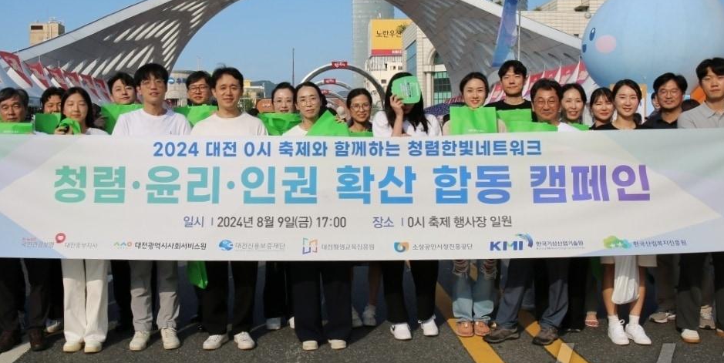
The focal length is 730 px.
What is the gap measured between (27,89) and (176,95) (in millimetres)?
35813

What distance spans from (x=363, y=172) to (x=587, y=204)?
1284mm

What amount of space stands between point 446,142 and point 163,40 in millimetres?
41529

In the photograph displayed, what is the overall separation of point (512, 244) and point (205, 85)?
9.37 feet

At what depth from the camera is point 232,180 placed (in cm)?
414

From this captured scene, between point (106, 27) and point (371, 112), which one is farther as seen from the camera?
point (106, 27)

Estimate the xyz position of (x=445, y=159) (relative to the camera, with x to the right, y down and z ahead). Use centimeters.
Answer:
(47, -13, 423)

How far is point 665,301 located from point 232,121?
9.83ft

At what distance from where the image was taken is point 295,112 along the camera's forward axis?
539cm

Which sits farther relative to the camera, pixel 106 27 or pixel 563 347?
pixel 106 27

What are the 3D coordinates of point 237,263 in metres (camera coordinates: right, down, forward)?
(-0.75, 0.49, 4.37)

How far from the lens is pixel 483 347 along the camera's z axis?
4.25 meters

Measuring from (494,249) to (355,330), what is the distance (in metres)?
1.09

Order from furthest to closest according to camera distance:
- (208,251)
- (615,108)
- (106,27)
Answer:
(106,27) → (615,108) → (208,251)

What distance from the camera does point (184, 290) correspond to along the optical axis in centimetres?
576

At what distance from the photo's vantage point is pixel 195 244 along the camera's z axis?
4.09 metres

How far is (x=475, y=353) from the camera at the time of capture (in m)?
4.14

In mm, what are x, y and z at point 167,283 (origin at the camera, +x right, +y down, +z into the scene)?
(-1168, 612, 4346)

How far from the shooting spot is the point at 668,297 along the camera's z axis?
4861 millimetres

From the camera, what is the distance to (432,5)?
41.6 meters

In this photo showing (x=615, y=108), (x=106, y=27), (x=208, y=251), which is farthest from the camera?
(x=106, y=27)

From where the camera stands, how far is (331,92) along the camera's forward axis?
1243 cm

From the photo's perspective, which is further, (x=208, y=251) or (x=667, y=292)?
(x=667, y=292)
